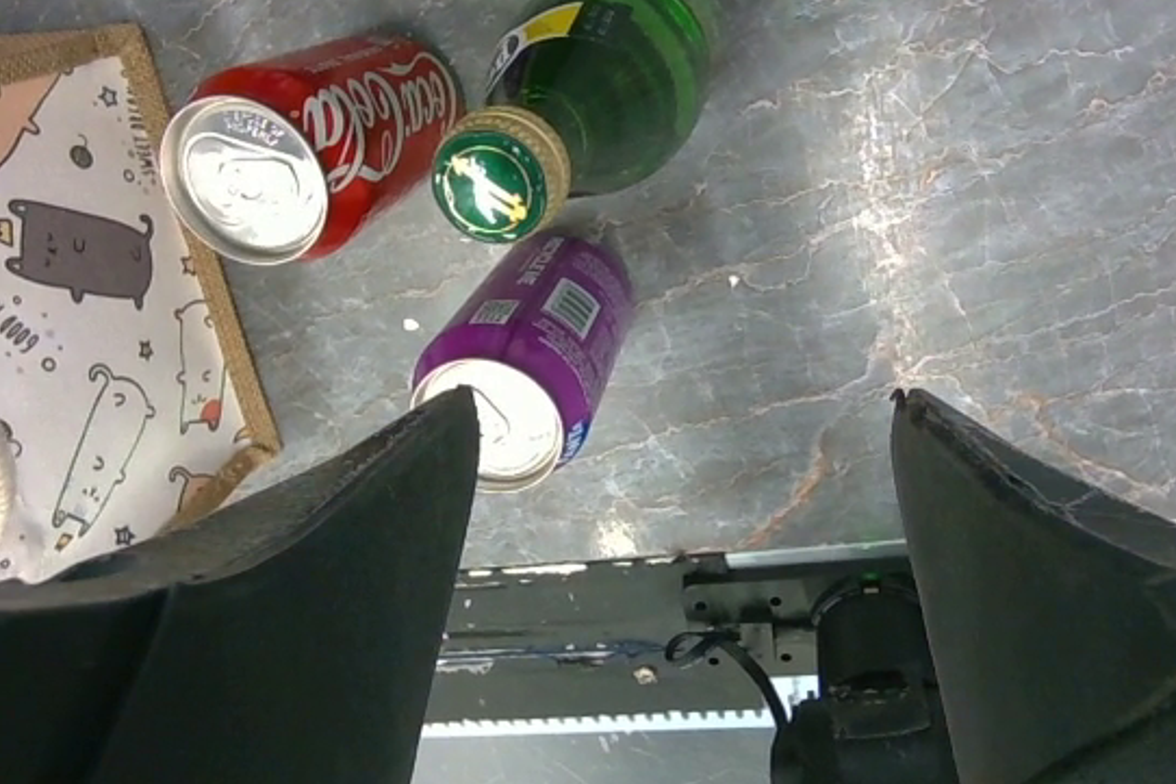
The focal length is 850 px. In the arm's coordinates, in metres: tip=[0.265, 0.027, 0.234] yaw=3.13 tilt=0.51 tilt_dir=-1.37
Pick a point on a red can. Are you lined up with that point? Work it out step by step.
Red can: pixel (298, 144)
Where the gripper would land: (748, 156)
Error right in the picture ≈ -0.130 m
Error up in the picture ≈ 0.025 m
Picture right, in the arm's axes = (cos(yaw), sin(yaw)) = (cos(3.13), sin(3.13)) = (-1.000, 0.012)
Picture up, in the arm's axes = (-sin(yaw), cos(yaw)) = (-0.012, -1.000)
Move = error right · picture right + error up · picture up = -0.130 · (-1.000, 0.012) + 0.025 · (-0.012, -1.000) = (0.130, -0.027) m
Target = tip + move = (0.265, 0.027) + (0.130, -0.027) = (0.395, 0.000) m
Distance to move = √(0.130² + (-0.027)²) = 0.133 m
Lined up (within 0.02 m)? 0.133 ≥ 0.02, so no
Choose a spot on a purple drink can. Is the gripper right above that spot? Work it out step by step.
Purple drink can: pixel (534, 339)
Where the gripper would land: (748, 156)
Error right in the picture ≈ -0.067 m
Error up in the picture ≈ -0.044 m
Picture right, in the arm's axes = (cos(yaw), sin(yaw)) = (cos(3.13), sin(3.13)) = (-1.000, 0.012)
Picture up, in the arm's axes = (-sin(yaw), cos(yaw)) = (-0.012, -1.000)
Move = error right · picture right + error up · picture up = -0.067 · (-1.000, 0.012) + (-0.044) · (-0.012, -1.000) = (0.068, 0.043) m
Target = tip + move = (0.265, 0.027) + (0.068, 0.043) = (0.333, 0.070) m
Distance to move = √(0.068² + 0.043²) = 0.080 m
Lined up (within 0.02 m)? 0.080 ≥ 0.02, so no
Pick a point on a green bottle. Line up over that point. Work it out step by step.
Green bottle: pixel (597, 74)
Where the gripper would land: (748, 156)
Error right in the picture ≈ -0.033 m
Error up in the picture ≈ 0.049 m
Picture right, in the arm's axes = (cos(yaw), sin(yaw)) = (cos(3.13), sin(3.13)) = (-1.000, 0.012)
Picture up, in the arm's axes = (-sin(yaw), cos(yaw)) = (-0.012, -1.000)
Move = error right · picture right + error up · picture up = -0.033 · (-1.000, 0.012) + 0.049 · (-0.012, -1.000) = (0.032, -0.049) m
Target = tip + move = (0.265, 0.027) + (0.032, -0.049) = (0.297, -0.022) m
Distance to move = √(0.032² + (-0.049)²) = 0.059 m
Lined up before moving (within 0.02 m)? 0.059 ≥ 0.02, so no
